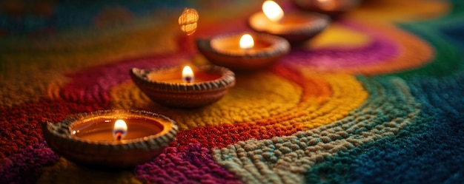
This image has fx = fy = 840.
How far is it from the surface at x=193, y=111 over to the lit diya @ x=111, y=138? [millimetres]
93 millimetres
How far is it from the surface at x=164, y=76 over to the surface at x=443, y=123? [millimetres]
193 millimetres
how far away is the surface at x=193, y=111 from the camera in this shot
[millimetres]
573 millimetres
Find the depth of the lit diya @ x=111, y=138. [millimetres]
493 millimetres
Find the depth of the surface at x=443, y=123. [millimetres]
559 millimetres
